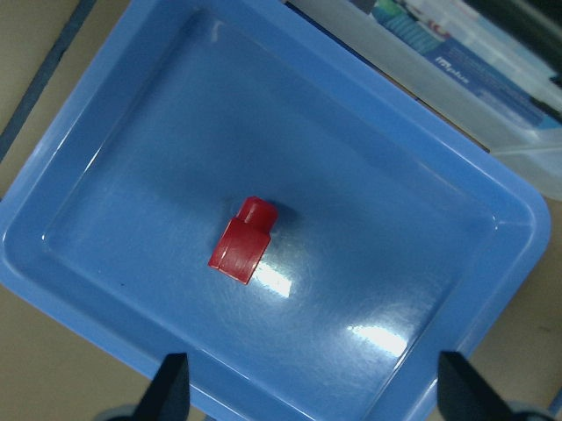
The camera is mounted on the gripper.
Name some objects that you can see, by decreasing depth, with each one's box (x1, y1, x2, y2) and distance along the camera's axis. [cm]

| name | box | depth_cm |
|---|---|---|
| blue plastic tray | [0, 0, 550, 421] | 31.4 |
| red plastic block | [208, 196, 277, 284] | 27.7 |
| clear plastic container | [292, 0, 562, 200] | 18.0 |

